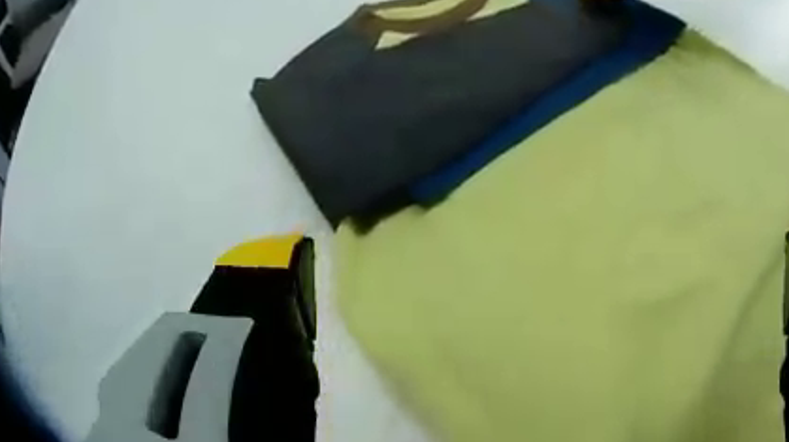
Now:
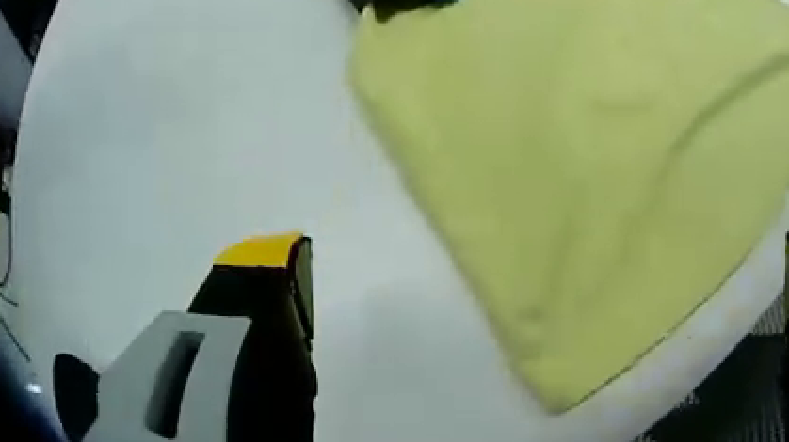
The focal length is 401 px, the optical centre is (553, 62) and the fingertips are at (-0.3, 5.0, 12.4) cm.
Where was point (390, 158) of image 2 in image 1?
[414, 420]
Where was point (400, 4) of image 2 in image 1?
[380, 209]
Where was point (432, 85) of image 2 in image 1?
[440, 327]
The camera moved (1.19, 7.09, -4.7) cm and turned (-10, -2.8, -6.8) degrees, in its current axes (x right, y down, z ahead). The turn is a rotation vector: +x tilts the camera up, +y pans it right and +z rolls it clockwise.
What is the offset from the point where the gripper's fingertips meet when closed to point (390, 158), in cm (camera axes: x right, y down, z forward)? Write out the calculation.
Same point in image 1: (414, 420)
Lens distortion: too large to triangulate
Estimated depth ≈ 18.0 cm
Right of the camera ≈ -7.9 cm
Down from the camera ≈ 4.7 cm
Offset = (right, down, depth) - fingertips = (-7.9, 4.7, 18.0) - (-0.3, 5.0, 12.4) = (-7.6, -0.3, 5.6) cm
If I closed now, would that point be between the fingertips? no
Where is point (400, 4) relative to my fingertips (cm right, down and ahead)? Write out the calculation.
Same point in image 1: (380, 209)
Lens distortion: too large to triangulate
Estimated depth ≈ 24.8 cm
Right of the camera ≈ -10.1 cm
Down from the camera ≈ -3.8 cm
Offset = (right, down, depth) - fingertips = (-10.1, -3.8, 24.8) - (-0.3, 5.0, 12.4) = (-9.8, -8.8, 12.4) cm
If I closed now, would that point be between the fingertips? no
